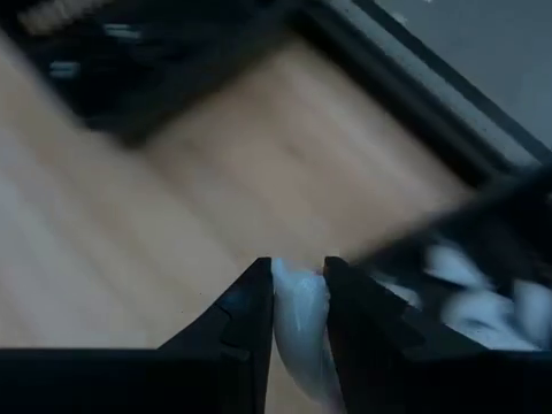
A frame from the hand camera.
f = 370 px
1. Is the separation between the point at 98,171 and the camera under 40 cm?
Yes
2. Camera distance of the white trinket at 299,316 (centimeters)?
9.5 cm
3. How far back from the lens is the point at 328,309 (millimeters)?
97 mm
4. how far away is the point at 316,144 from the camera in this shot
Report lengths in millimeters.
222 mm
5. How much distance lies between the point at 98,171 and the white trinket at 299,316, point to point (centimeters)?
14.9 cm
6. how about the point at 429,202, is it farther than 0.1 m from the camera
Yes
